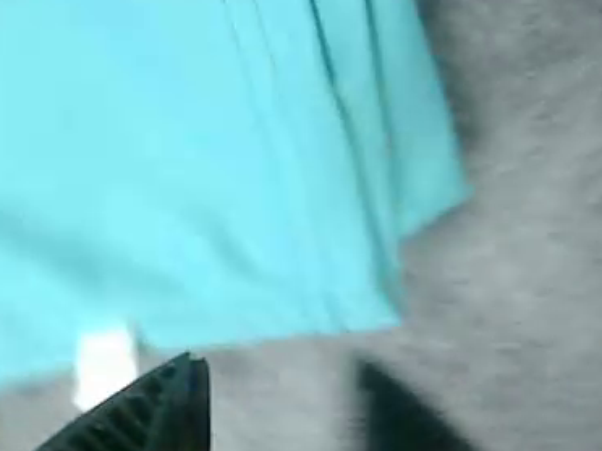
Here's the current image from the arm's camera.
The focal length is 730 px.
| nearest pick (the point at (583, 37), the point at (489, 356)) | The point at (583, 37) |
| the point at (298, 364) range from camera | 8.2 inches |
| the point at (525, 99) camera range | 7.1 inches |
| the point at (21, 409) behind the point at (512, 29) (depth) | 1.6 inches |
